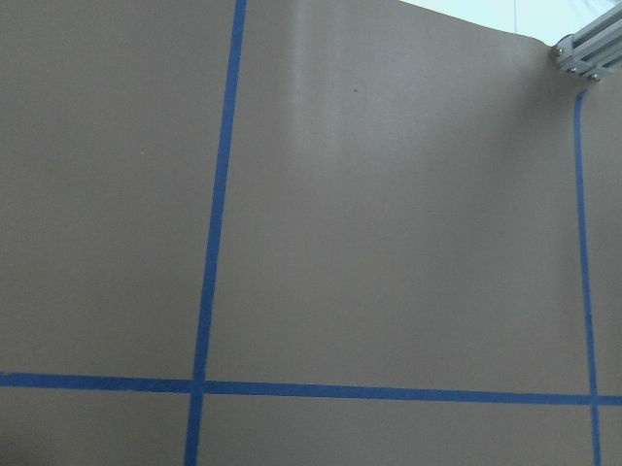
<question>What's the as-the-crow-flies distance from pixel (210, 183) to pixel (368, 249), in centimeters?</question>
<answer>roughly 15.4 centimeters</answer>
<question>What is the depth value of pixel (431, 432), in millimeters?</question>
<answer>roughly 407 millimeters</answer>
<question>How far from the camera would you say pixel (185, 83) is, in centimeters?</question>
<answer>roughly 39.3 centimeters</answer>
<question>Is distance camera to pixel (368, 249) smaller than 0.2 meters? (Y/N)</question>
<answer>N</answer>
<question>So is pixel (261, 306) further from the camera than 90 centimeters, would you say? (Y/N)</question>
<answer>N</answer>
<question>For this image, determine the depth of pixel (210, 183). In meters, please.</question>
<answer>roughly 0.385 meters</answer>
